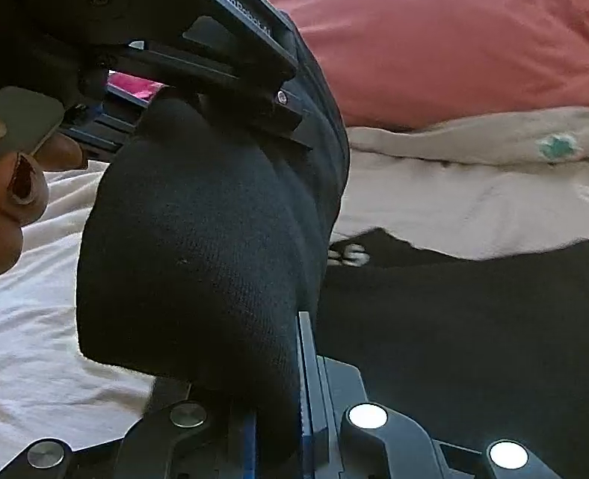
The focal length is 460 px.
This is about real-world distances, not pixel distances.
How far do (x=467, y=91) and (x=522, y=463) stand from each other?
0.462 metres

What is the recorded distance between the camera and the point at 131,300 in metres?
0.083

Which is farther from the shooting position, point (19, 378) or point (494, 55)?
point (494, 55)

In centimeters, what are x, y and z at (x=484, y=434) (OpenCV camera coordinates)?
(9.0, 9.3, 18.9)

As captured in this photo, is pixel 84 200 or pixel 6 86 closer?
pixel 6 86

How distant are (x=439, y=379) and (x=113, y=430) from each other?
188mm

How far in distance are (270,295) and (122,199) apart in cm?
3.7

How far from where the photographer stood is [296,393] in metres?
0.091

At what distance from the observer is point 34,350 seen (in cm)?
31.4

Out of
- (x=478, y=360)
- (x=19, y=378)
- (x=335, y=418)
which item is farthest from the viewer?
(x=19, y=378)

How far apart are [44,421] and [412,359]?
9.11 inches

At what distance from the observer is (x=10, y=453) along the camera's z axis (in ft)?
0.730

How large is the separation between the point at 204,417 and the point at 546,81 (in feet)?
1.615

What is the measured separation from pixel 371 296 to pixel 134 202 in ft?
0.774

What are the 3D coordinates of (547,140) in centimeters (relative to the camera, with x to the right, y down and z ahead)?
(25.6, -9.6, 40.5)

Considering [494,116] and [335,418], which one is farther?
[494,116]

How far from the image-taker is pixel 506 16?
414mm

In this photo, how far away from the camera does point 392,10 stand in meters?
0.461

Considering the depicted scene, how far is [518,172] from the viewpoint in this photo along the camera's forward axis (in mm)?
425

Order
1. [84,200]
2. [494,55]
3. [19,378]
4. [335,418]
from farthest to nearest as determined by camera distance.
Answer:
[84,200]
[494,55]
[19,378]
[335,418]

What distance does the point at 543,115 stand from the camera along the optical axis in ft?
1.339

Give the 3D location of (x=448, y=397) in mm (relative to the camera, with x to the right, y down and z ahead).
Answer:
(79, 81, 216)

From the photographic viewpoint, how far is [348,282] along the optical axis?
322mm
